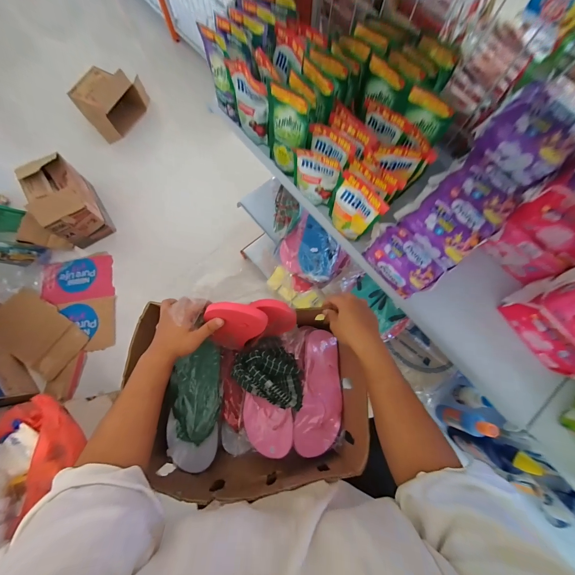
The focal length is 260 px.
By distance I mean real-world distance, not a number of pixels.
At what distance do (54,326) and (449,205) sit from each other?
1.82 metres

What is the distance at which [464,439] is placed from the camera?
0.71 m

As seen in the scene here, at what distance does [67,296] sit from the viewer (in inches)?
54.48

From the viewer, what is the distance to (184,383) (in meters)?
0.55

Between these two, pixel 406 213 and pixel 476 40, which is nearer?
pixel 406 213

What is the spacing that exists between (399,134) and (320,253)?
0.37 m

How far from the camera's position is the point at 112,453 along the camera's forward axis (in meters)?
0.32

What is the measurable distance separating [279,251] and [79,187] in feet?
3.68

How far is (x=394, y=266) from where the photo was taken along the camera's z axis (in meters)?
0.40

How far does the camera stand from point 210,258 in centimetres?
154.7

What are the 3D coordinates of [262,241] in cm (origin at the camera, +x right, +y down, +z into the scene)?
(-12.2, -22.7, 126.9)

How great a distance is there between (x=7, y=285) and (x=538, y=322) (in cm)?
197.2

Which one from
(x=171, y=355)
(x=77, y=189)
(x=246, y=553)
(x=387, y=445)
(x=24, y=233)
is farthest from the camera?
(x=24, y=233)

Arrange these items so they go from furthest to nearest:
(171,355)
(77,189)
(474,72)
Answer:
1. (77,189)
2. (474,72)
3. (171,355)

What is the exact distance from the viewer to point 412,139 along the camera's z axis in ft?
1.42

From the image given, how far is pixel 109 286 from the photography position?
4.624 feet

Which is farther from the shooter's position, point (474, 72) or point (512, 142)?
point (474, 72)

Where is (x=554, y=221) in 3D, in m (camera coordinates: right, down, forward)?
(0.391, -0.097, 0.375)

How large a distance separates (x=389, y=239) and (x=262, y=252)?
3.070 ft

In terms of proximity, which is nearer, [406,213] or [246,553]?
[246,553]

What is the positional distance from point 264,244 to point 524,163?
101.1cm

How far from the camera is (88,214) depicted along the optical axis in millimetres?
1269

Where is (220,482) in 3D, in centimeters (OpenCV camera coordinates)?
(-12.8, 37.1, 48.9)
